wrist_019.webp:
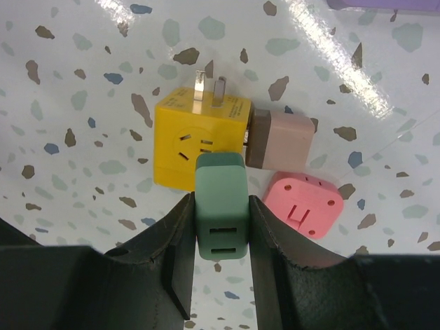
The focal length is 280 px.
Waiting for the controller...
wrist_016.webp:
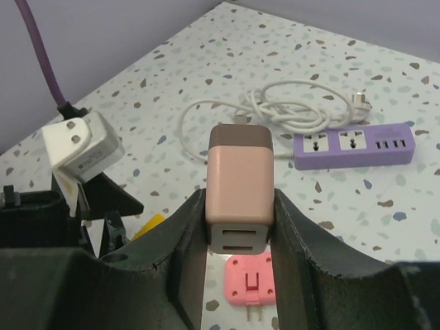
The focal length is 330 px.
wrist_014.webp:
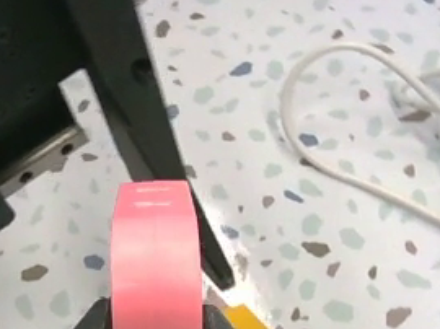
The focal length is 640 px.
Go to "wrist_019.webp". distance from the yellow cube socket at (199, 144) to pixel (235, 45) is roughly 8 cm
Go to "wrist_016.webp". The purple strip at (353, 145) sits 43 cm from the camera.
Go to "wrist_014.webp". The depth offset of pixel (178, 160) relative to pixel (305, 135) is -31 cm.
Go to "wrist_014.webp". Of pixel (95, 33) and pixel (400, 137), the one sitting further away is pixel (400, 137).
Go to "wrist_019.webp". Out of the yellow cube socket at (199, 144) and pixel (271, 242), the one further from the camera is the yellow cube socket at (199, 144).
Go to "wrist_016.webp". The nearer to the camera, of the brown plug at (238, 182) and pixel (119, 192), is the brown plug at (238, 182).
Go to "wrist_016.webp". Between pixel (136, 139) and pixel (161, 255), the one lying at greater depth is pixel (136, 139).
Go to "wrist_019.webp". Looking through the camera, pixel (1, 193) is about 31 cm away.
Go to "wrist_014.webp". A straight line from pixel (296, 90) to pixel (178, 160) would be 35 cm long.
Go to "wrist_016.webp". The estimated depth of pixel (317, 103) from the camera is 53 cm.
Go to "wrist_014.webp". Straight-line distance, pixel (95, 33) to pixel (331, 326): 31 cm.
